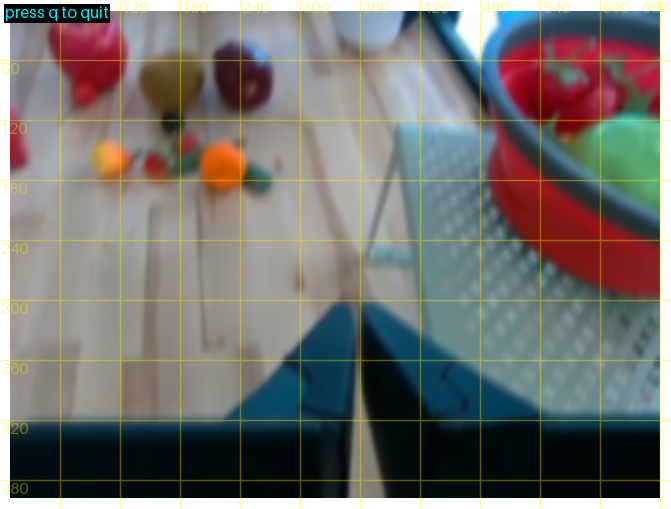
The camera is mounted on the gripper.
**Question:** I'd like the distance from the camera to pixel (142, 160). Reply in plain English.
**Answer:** Pixel (142, 160) lies at roughly 452 mm from the camera.

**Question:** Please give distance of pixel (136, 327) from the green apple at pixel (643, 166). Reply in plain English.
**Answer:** The vector from pixel (136, 327) to the green apple at pixel (643, 166) has a length of 335 mm.

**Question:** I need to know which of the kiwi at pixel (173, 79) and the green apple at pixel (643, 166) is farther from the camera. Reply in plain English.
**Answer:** Checking the kiwi at pixel (173, 79) against the green apple at pixel (643, 166), the farther from the camera turns out to be the kiwi.

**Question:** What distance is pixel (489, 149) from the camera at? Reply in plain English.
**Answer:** The range from the camera to pixel (489, 149) is 319 mm.

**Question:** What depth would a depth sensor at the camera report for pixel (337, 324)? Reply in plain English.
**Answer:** As far as I can tell, pixel (337, 324) is 92 mm from the camera.

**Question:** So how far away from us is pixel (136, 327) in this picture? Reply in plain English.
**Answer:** The photo places pixel (136, 327) at a depth of 347 mm.

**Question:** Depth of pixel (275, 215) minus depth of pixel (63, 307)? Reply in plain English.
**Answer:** The extra depth of pixel (275, 215) over pixel (63, 307) is 86 mm.

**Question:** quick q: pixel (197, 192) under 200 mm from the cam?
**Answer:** No.

